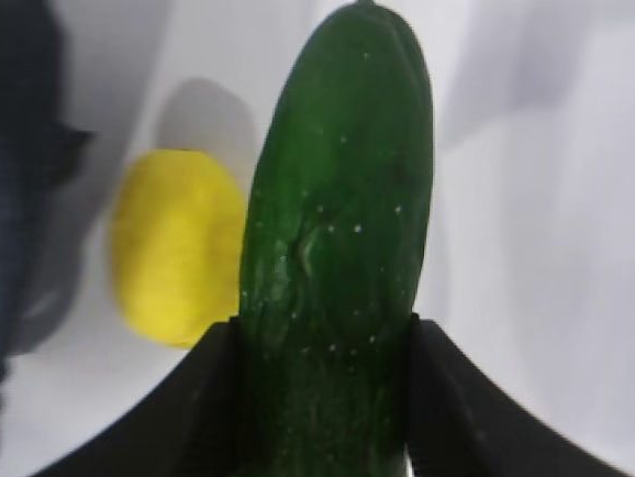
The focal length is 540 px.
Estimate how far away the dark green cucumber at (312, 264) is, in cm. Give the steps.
True size ≈ 3.6 cm
Edges: (241, 259), (419, 273)
Size in the image = √((419 − 241)² + (273 − 259)²) = 179 px
Distance = focal length × true size / size in the image = 540 × 3.6 / 179 = 10.9 cm
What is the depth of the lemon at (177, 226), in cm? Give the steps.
True size ≈ 7.4 cm
Edges: (168, 344), (183, 150)
Size in the image = √((183 − 168)² + (344 − 150)²) = 195 px
Distance = focal length × true size / size in the image = 540 × 7.4 / 195 = 20.5 cm
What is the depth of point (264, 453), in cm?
10.2
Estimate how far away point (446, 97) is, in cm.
18.2
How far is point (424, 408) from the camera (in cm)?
9.9
